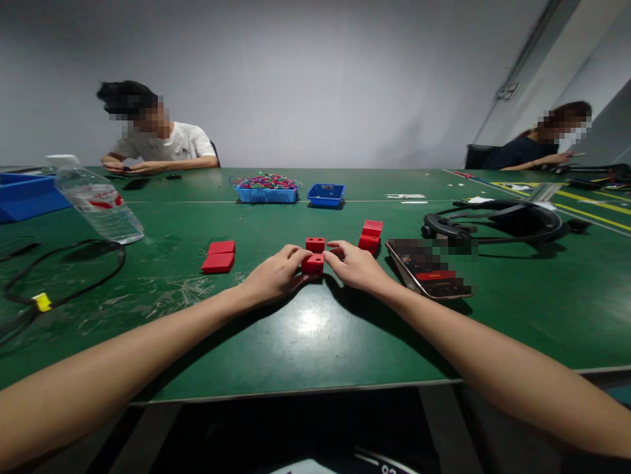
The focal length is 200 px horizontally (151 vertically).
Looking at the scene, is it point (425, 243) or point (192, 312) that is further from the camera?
point (425, 243)

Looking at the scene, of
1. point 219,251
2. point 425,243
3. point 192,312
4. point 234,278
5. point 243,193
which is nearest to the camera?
point 192,312

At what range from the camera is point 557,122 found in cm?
139.1

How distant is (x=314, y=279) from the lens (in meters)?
0.347

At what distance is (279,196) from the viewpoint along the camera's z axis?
0.669m

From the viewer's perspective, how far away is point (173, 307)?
311 millimetres

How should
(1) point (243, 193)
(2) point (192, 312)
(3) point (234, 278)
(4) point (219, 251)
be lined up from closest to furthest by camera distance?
(2) point (192, 312)
(3) point (234, 278)
(4) point (219, 251)
(1) point (243, 193)

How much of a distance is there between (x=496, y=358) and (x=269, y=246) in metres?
0.398

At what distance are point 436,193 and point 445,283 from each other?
0.675m

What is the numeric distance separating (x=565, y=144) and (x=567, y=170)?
184.5 centimetres

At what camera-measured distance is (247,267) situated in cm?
39.3

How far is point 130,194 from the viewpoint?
76.8cm

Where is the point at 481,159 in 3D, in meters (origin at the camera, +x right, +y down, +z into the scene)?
(1.449, -0.900, 1.680)

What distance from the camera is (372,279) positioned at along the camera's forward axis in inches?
10.87

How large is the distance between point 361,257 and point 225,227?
383 mm

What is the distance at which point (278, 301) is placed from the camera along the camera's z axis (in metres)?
0.299

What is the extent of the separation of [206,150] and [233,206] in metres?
0.872

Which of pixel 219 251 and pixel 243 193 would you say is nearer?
pixel 219 251

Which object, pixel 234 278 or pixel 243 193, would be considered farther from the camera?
pixel 243 193

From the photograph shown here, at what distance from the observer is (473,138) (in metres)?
2.822

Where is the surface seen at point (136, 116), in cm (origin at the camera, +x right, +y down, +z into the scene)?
(-100.0, -89.3, 109.9)

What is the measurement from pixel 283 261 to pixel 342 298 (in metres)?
0.121

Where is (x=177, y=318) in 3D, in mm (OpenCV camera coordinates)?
(-156, 121, 239)
